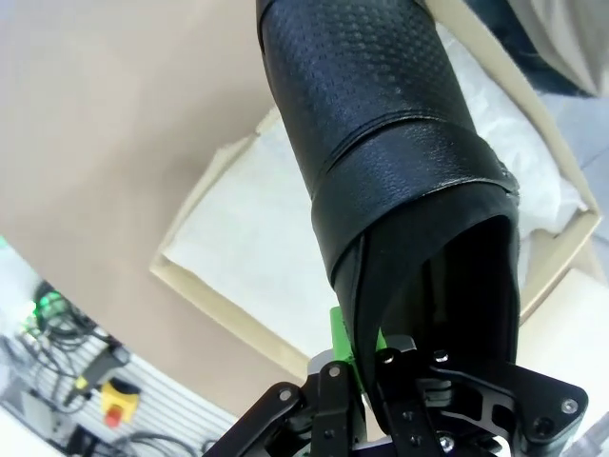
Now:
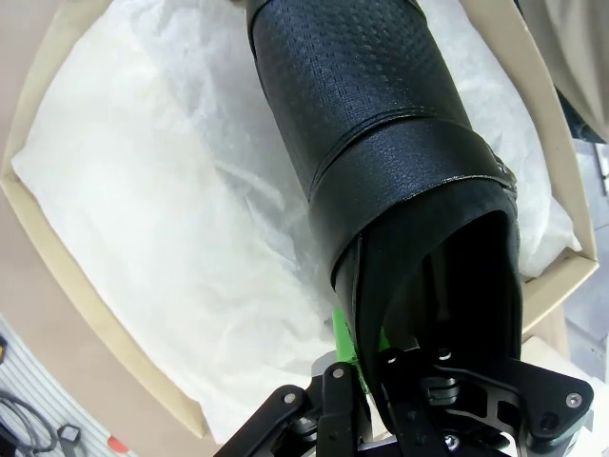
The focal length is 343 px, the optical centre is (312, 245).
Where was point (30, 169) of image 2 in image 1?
[188, 291]
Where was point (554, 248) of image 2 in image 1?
[570, 212]
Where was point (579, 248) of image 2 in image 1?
[586, 208]
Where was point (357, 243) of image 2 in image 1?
on the gripper
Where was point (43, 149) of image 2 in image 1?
[193, 274]
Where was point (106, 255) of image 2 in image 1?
[275, 326]
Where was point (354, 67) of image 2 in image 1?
moved
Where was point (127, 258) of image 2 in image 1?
[293, 323]
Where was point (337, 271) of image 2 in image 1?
on the gripper
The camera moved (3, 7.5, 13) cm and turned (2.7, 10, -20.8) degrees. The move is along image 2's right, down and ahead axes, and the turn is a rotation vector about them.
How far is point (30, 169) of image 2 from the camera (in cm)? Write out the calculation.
Match in image 1: (188, 291)
Lens distortion: too large to triangulate
Depth by eye ≈ 23.8 cm
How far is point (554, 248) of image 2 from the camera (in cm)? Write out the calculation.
Match in image 1: (570, 212)
Lens distortion: too large to triangulate
Depth by eye ≈ 24.2 cm
